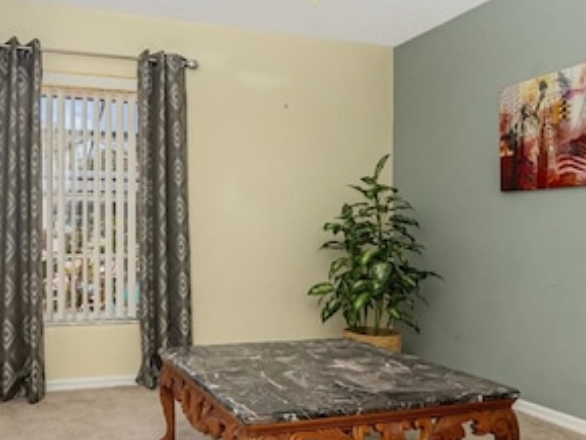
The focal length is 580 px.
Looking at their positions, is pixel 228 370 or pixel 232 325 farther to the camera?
pixel 232 325

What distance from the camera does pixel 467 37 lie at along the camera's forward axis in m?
4.05

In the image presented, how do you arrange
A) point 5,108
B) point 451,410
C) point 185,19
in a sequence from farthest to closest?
point 185,19
point 5,108
point 451,410

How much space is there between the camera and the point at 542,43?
139 inches

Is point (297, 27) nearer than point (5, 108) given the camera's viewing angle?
No

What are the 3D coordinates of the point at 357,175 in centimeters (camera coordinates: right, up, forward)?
(47, 35, 465)

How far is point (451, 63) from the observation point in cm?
421

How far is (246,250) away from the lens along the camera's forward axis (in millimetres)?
4246

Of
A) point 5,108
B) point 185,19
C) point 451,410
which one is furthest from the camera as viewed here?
point 185,19

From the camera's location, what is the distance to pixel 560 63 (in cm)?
344

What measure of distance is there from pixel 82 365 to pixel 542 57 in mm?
3372

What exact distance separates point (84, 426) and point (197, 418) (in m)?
1.13

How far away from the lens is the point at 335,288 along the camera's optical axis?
4225 mm

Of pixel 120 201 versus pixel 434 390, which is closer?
pixel 434 390

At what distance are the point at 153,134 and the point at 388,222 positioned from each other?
1.92 meters

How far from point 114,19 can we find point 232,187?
1426mm

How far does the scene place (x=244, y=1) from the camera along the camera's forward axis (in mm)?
3701

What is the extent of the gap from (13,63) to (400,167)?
295 cm

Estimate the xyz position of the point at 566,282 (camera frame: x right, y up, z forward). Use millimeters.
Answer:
(1438, -338, 3404)

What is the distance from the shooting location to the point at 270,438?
178cm

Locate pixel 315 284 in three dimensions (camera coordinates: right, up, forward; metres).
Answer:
(0.14, -0.49, 4.45)

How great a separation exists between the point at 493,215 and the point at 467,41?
1178 mm

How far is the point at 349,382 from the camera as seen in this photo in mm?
2171
